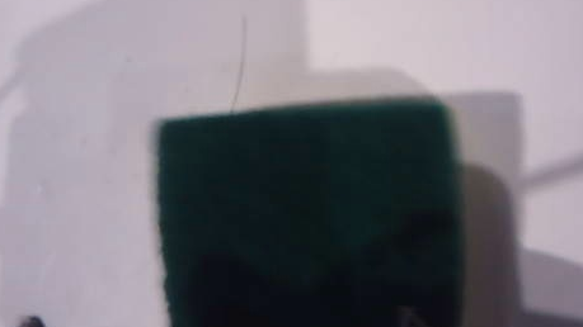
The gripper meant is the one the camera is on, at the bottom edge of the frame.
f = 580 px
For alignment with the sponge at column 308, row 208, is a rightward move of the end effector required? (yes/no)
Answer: Yes
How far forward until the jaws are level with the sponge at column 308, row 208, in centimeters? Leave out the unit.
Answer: 3.6
